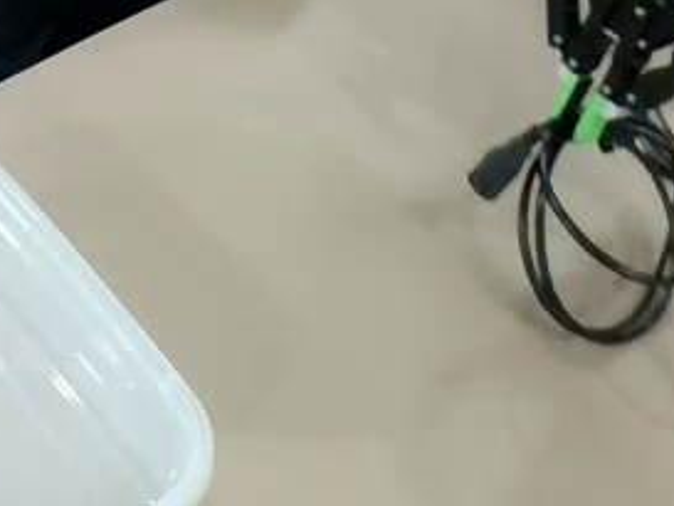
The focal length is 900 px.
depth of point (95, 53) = 686 mm
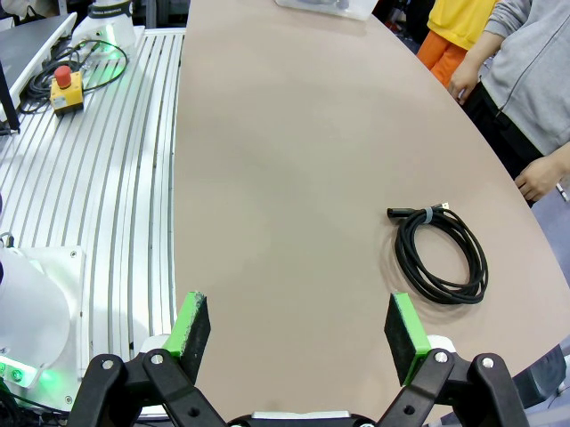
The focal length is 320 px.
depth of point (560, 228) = 1996 mm
